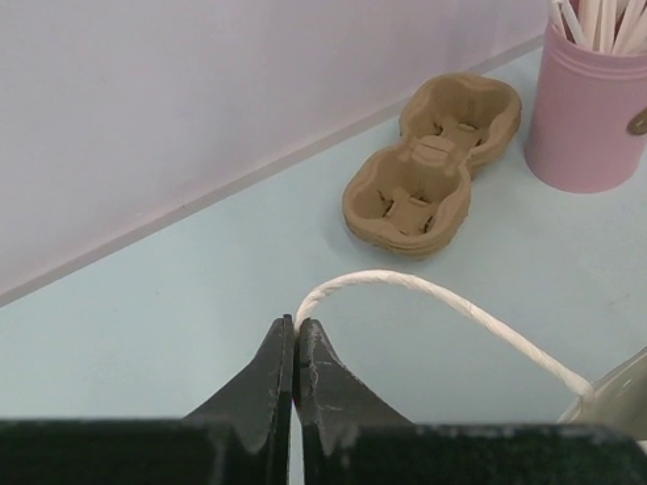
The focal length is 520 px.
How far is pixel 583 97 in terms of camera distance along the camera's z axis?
428 mm

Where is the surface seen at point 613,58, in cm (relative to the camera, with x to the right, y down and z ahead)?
(21.3, -13.5, 39.1)

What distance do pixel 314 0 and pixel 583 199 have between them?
32.2 centimetres

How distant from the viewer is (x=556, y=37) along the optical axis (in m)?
0.416

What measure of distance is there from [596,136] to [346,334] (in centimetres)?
27.7

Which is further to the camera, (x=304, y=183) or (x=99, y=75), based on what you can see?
(x=304, y=183)

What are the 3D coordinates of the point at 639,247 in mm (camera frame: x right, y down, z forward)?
(281, 5, 465)

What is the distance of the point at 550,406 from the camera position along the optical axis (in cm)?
40.4

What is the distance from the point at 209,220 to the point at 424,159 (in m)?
0.251

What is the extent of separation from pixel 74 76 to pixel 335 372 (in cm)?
46.2

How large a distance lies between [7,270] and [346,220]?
0.409 m

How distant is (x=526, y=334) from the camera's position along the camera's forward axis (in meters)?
0.441

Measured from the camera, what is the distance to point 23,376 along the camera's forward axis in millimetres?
521

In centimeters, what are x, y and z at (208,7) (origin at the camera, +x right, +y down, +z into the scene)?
(-10.4, -21.2, 46.8)

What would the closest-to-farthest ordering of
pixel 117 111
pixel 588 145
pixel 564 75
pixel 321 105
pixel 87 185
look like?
pixel 564 75 → pixel 588 145 → pixel 117 111 → pixel 87 185 → pixel 321 105

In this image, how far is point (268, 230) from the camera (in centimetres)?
56.2

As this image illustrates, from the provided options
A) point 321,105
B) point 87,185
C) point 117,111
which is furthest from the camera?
point 321,105

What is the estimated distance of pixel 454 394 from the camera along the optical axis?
424mm

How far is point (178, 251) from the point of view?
0.571m

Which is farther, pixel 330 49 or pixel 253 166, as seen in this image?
pixel 253 166

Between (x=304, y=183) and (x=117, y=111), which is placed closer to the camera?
(x=117, y=111)

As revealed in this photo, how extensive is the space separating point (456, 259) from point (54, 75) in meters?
0.404

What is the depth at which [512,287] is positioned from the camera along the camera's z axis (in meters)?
0.468
